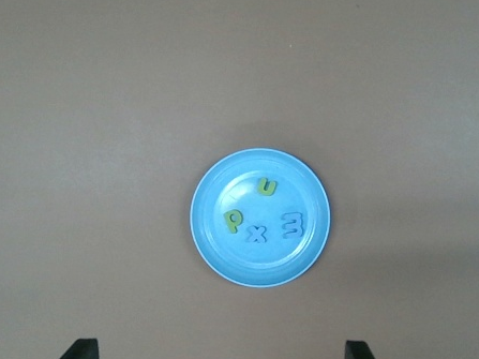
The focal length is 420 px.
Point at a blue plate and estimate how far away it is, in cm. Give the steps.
Location: (259, 213)
Opposite edges: (191, 218), (329, 218)
Size in the image = 329 − 191 = 138 px
Physical size ≈ 19.9 cm
Depth = focal length × physical size / size in the image = 420 × 19.9 / 138 = 60.6 cm
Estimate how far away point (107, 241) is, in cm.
63.3
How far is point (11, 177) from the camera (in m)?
0.634
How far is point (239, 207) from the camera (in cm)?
61.4
